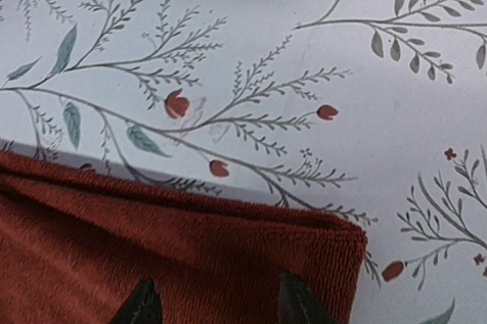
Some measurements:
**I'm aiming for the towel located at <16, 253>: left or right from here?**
Left!

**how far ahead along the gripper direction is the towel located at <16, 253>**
Estimated 3.5 cm.

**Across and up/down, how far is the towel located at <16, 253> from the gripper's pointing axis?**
It's 9.5 cm left and 3.2 cm down.

